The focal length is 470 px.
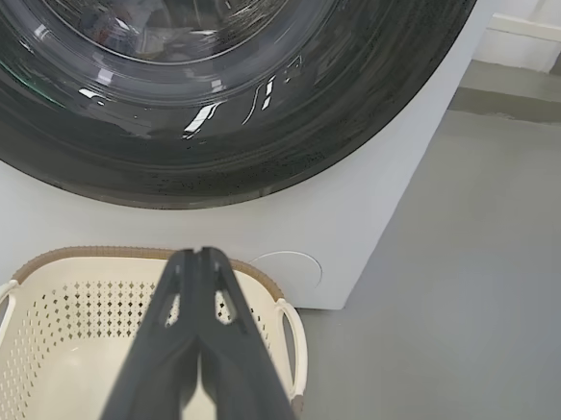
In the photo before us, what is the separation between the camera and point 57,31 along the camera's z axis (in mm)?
361

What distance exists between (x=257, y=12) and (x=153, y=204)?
188mm

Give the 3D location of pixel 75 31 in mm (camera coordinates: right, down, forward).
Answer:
(-170, -149, 363)

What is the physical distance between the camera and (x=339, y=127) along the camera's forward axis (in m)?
0.389

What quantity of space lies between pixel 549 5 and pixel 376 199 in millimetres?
1115

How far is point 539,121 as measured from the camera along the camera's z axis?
4.473 feet

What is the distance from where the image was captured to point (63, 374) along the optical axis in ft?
1.606

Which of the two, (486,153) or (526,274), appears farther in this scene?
(486,153)

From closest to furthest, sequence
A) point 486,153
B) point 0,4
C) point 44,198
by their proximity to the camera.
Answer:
point 0,4 < point 44,198 < point 486,153

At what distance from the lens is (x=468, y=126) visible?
4.024 feet

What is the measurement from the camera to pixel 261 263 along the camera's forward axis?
55.3 centimetres

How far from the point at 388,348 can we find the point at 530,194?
58.7cm

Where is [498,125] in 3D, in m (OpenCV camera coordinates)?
(0.559, -0.220, 1.280)

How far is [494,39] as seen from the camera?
139.6cm

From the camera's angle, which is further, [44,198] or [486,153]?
[486,153]

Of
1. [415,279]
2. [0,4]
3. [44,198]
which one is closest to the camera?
[0,4]

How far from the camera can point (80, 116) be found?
0.364 metres

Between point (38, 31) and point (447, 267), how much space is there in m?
0.671

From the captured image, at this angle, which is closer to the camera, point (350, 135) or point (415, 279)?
point (350, 135)

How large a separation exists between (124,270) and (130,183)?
0.132 meters

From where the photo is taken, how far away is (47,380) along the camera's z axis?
1.568 ft

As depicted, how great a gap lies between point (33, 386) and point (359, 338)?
1.276ft

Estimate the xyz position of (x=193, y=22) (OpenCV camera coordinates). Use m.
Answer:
(-0.072, -0.158, 0.380)
